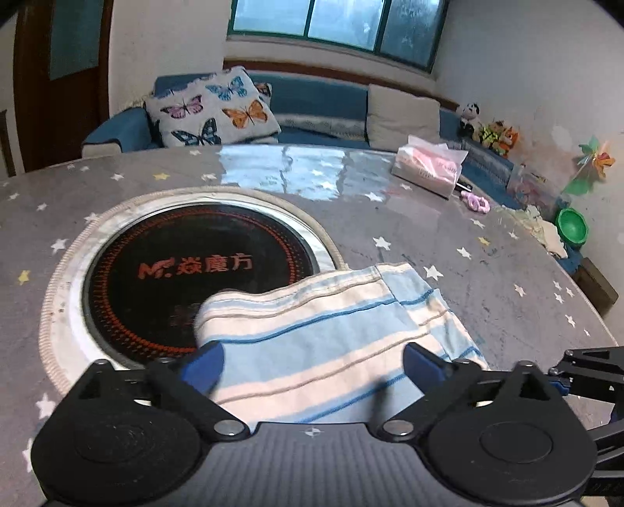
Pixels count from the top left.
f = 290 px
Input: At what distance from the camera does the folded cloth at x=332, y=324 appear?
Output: 20.0cm
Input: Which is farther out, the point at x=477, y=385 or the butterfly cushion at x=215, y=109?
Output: the butterfly cushion at x=215, y=109
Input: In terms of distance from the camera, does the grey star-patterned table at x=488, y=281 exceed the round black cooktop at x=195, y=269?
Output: yes
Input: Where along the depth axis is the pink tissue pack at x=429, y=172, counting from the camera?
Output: 47.0cm
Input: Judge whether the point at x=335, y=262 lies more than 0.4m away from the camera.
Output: no
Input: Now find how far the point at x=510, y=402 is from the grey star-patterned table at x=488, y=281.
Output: 31.3cm
